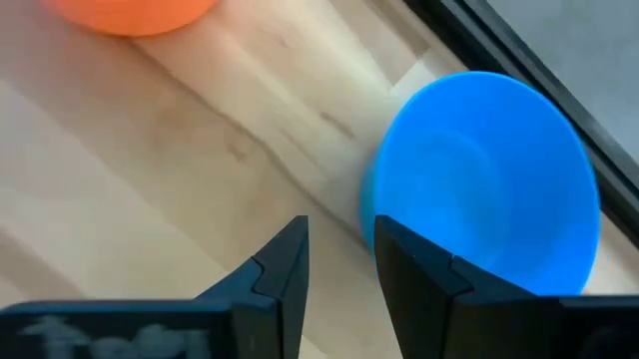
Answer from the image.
[INFO] more distant: the blue mini bowl at [490, 179] or pixel [413, 102]: blue mini bowl at [490, 179]
[INFO] more distant: pixel [37, 195] or pixel [361, 59]: pixel [361, 59]
[INFO] range to pixel [473, 215] (inches): 7.3
